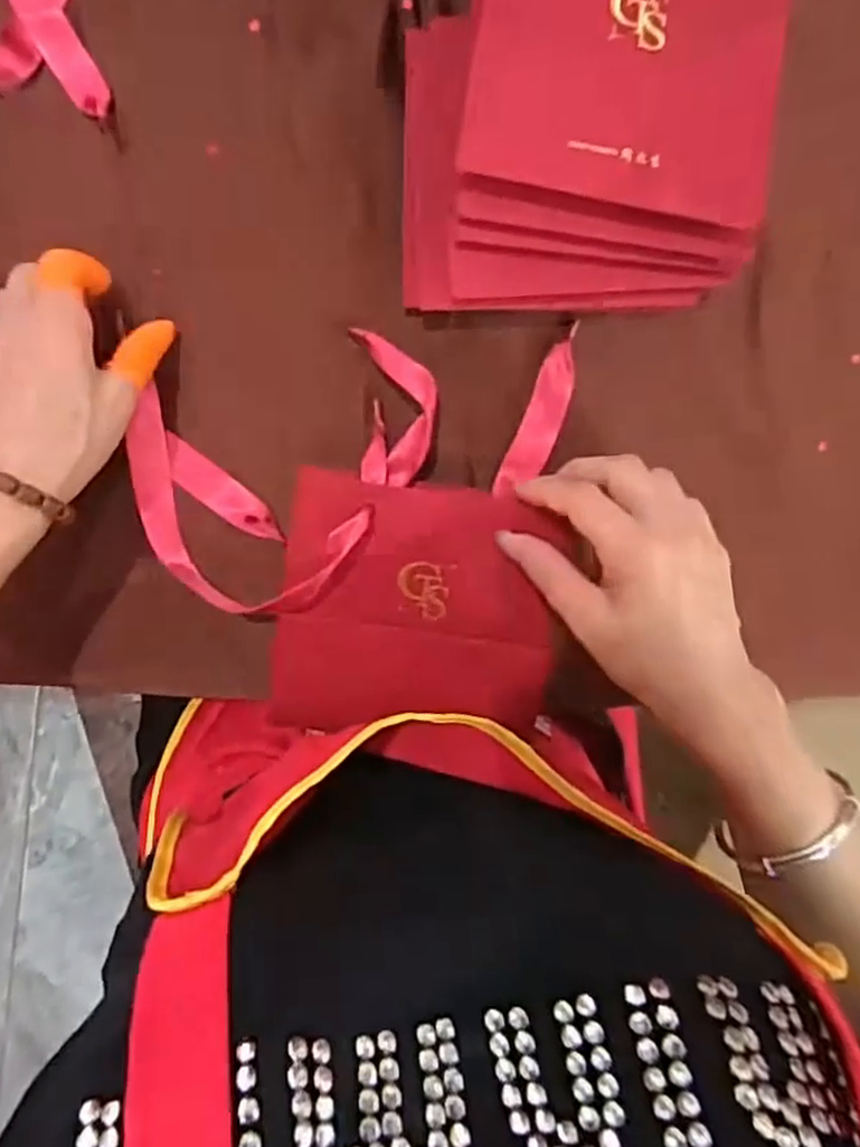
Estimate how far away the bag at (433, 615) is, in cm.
35.8
